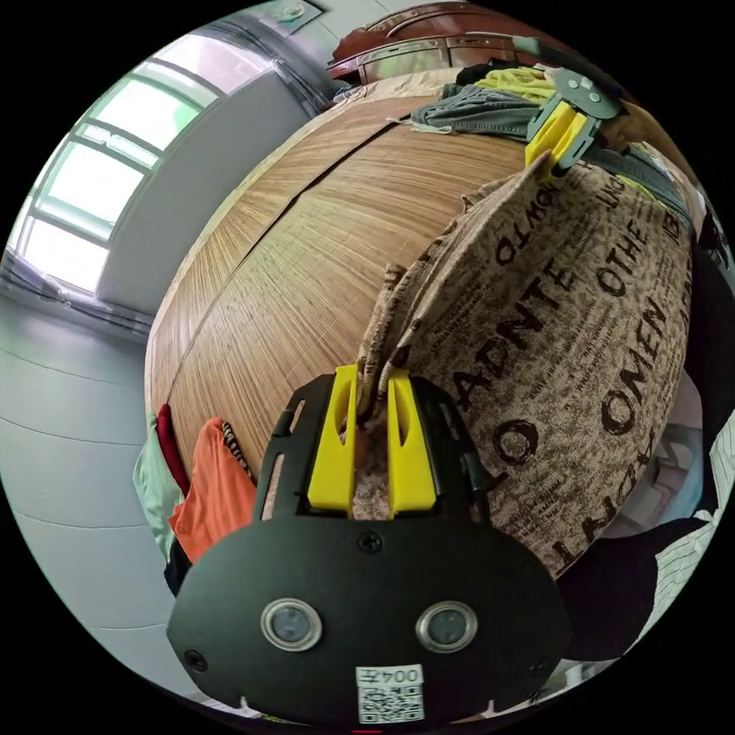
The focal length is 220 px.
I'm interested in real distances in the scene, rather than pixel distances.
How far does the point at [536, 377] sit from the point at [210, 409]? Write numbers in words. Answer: sixty-one centimetres
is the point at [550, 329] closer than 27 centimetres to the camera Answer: yes
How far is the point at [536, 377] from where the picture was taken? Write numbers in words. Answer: seventeen centimetres
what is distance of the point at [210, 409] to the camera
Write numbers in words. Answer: forty-four centimetres
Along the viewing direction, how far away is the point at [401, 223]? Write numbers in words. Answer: thirty-one centimetres
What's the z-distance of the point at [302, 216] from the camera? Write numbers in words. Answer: forty-six centimetres
